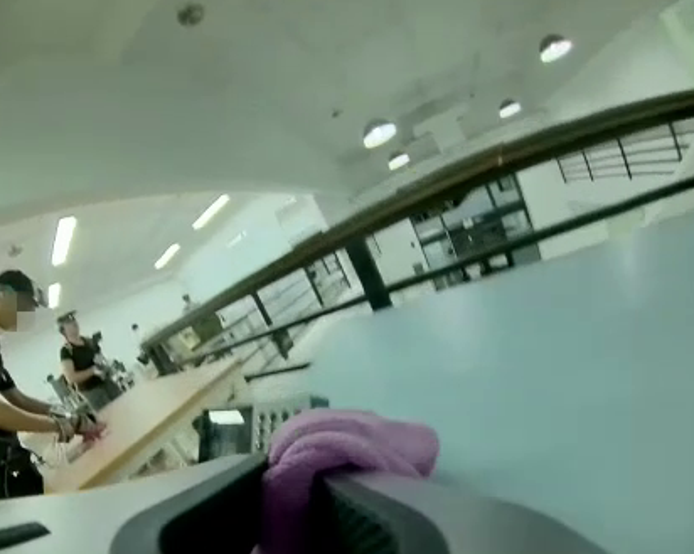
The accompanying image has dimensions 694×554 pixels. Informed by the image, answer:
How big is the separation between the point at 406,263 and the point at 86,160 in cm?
649.5

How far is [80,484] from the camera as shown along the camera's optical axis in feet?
0.84

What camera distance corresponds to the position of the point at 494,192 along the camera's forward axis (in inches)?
244.90

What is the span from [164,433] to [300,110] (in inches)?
154.97

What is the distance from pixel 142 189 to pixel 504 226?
23.252ft

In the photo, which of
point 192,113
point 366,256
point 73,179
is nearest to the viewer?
point 366,256

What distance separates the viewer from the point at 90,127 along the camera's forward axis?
3.899 ft

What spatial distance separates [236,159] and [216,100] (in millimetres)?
733

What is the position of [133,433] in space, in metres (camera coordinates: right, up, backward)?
(-0.613, -0.445, -0.481)

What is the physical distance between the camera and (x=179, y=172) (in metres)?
1.90

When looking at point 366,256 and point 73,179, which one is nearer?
point 366,256

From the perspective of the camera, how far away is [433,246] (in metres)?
6.87

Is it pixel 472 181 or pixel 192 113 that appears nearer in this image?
pixel 472 181

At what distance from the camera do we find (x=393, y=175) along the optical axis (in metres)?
6.25

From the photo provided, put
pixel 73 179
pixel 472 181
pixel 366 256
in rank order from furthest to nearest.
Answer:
pixel 73 179, pixel 366 256, pixel 472 181

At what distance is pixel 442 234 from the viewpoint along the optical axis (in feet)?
21.96

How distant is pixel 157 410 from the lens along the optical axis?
0.62 m

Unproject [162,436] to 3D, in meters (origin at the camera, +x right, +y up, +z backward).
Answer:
(-0.509, -0.442, -0.499)

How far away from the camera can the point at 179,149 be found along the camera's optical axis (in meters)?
1.93

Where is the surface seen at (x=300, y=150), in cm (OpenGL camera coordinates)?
(-65.3, 201.1, -391.5)

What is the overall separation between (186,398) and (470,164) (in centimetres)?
103.4

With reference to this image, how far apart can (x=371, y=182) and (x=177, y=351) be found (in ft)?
19.55
